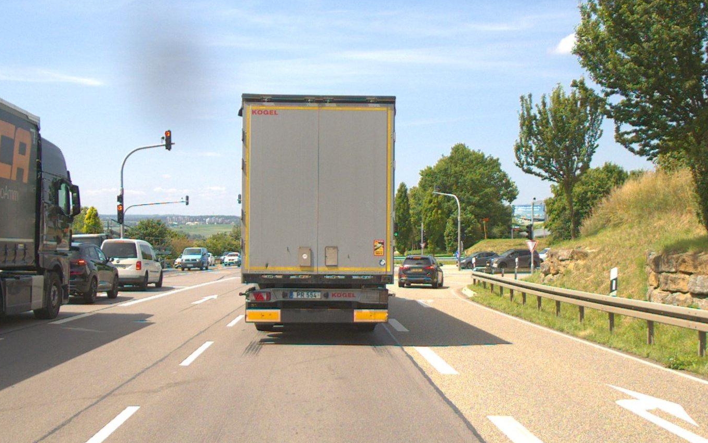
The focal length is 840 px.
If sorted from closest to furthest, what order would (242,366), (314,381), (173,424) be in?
(173,424)
(314,381)
(242,366)

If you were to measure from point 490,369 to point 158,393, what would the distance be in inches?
182

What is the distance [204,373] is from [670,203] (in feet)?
63.9

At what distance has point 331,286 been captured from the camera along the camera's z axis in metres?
17.3

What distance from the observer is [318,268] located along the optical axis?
539 inches

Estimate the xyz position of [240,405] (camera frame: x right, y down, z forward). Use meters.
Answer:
(-1.16, 1.78, 8.43)

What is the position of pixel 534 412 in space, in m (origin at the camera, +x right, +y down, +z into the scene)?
(1.78, 1.80, 8.32)

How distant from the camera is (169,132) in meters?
38.6

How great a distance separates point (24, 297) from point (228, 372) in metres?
7.29

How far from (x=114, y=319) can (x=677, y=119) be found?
13.1 m

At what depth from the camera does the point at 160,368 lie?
35.5 ft

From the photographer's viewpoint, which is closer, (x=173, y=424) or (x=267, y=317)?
(x=173, y=424)

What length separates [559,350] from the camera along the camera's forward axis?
543 inches

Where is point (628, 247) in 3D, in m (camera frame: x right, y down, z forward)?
(8.20, 0.76, 25.40)

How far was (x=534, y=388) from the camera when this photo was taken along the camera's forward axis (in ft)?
32.1

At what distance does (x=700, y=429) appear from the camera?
7677mm

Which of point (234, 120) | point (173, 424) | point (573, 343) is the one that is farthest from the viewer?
point (573, 343)

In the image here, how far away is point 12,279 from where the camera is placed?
50.6 feet

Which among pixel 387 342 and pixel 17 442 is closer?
pixel 17 442

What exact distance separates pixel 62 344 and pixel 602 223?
2385cm

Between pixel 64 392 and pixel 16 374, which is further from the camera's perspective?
pixel 16 374

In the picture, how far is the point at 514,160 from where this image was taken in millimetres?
31427

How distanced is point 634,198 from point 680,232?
6.86m
